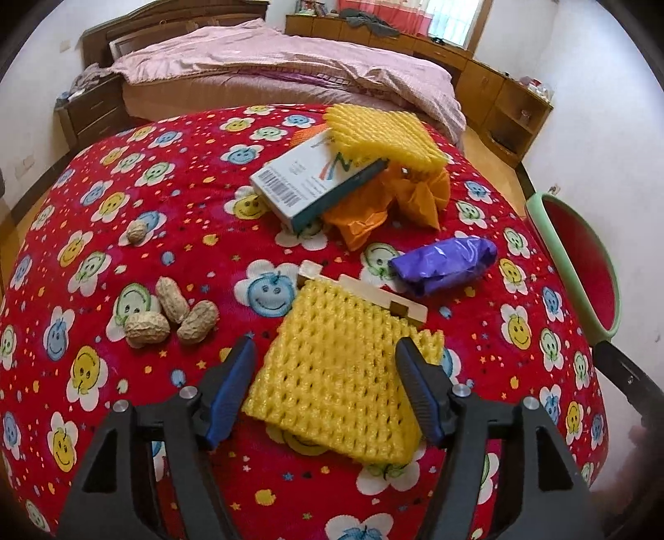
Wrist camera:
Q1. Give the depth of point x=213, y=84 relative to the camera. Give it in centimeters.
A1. 75.7 centimeters

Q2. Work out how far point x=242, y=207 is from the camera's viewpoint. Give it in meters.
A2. 0.171 meters

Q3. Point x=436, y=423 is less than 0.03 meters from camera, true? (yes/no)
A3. no

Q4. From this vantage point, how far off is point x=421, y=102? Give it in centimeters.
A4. 61.5 centimeters

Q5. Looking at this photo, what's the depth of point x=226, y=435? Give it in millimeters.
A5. 69 millimeters

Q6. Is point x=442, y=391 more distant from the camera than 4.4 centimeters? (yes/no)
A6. yes

